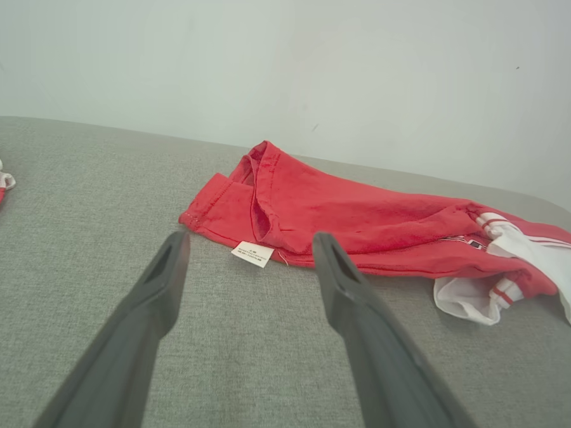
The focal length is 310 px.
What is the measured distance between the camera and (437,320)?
0.24 metres

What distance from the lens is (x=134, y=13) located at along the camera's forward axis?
1.635 feet

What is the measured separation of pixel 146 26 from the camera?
20.12 inches

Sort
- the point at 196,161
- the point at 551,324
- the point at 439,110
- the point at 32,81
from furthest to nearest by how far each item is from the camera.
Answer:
the point at 439,110 → the point at 32,81 → the point at 196,161 → the point at 551,324

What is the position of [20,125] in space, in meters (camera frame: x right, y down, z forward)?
(-0.338, -0.117, 0.351)

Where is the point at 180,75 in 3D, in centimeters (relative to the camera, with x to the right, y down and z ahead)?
(-19.4, -25.8, 56.2)

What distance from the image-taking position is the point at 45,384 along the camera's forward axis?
0.13 m

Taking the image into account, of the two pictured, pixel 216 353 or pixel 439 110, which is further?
pixel 439 110

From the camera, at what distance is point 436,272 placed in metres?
0.26

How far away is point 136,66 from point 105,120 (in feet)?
0.39

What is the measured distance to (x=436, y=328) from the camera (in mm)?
238

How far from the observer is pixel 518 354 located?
242 mm

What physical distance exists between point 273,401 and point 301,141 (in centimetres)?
58.2

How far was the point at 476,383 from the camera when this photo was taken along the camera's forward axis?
21.2 centimetres

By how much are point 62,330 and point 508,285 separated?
31.5cm

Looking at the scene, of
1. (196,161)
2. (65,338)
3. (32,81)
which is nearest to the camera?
(65,338)

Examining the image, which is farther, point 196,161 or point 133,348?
point 196,161

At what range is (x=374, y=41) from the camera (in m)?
0.61

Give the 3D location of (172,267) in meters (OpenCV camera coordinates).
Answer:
(-0.032, 0.015, 0.084)

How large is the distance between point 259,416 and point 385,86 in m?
0.66

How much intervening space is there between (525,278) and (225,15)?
0.56 meters

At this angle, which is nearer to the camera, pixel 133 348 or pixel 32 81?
pixel 133 348

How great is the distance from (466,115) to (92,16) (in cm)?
76.6
